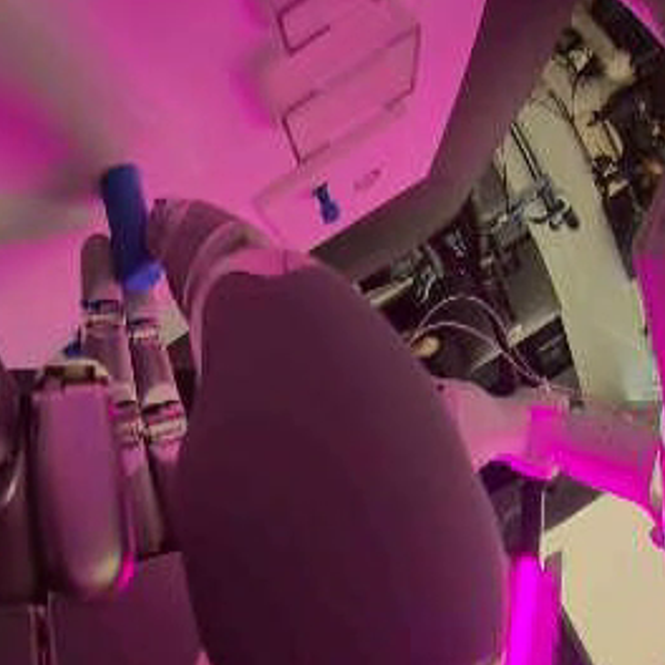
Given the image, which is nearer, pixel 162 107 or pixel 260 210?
pixel 162 107

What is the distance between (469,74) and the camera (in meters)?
0.224

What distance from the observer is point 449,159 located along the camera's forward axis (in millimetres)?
368

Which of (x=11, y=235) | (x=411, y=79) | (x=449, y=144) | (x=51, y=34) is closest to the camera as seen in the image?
(x=51, y=34)

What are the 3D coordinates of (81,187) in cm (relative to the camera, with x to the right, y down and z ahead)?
(-10.2, -5.2, 11.1)

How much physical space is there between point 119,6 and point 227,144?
0.087m

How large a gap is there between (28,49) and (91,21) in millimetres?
20

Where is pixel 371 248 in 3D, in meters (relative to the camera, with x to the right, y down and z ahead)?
(0.063, -0.104, 0.536)

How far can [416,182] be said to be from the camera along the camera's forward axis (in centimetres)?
37.7

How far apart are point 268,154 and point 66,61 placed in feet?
0.398

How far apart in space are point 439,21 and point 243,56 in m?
0.112

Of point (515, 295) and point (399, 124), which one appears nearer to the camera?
point (399, 124)

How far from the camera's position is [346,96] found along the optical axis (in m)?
0.145

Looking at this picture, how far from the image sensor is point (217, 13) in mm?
91

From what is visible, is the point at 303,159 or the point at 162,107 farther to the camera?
the point at 303,159

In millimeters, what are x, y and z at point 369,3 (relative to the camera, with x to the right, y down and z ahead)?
(21, -97, 108)

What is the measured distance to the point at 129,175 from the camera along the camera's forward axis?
11.1cm

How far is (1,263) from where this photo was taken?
0.345ft

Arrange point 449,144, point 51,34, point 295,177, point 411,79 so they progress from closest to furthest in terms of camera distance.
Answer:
point 51,34 → point 411,79 → point 295,177 → point 449,144

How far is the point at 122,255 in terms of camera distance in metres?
0.110

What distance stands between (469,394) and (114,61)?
541 millimetres

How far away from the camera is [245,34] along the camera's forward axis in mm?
106

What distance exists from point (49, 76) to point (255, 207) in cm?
15.6
